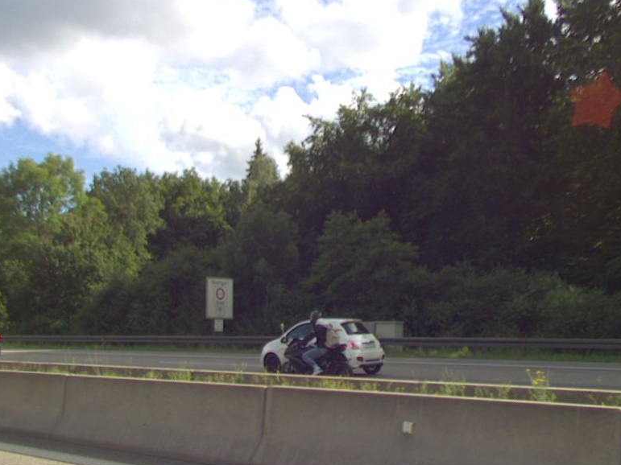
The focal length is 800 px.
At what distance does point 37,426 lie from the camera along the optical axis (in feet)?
33.0

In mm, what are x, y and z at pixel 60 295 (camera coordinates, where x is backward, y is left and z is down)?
(-55183, 17406, 4253)

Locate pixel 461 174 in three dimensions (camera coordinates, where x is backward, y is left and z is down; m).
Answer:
(-44.65, -8.17, -2.98)

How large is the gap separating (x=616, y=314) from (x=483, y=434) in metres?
27.4

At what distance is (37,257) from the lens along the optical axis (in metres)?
59.0

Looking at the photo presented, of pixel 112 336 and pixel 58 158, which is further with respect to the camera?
pixel 58 158

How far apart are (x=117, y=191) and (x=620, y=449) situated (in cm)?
6953

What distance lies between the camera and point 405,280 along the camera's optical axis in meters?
37.3

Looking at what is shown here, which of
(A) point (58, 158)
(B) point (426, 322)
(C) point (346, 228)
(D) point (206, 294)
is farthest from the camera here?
(A) point (58, 158)

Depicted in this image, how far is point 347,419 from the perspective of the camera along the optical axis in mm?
7210

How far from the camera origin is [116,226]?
231ft

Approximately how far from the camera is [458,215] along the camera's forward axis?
46.7 metres

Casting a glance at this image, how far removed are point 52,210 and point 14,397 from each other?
51733 mm

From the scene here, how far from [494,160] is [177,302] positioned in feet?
65.8

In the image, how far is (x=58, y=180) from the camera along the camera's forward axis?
200 ft

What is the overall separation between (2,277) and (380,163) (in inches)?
1181

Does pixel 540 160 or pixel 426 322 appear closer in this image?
pixel 426 322

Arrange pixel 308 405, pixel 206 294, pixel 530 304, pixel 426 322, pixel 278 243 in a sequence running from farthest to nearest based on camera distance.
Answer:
pixel 206 294, pixel 278 243, pixel 426 322, pixel 530 304, pixel 308 405

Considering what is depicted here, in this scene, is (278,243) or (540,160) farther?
(540,160)

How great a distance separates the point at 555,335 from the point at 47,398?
85.0 feet

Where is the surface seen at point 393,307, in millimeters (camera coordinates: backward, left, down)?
(-37711, -3852, 3459)

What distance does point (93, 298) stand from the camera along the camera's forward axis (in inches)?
2020

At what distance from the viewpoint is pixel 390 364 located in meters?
16.0
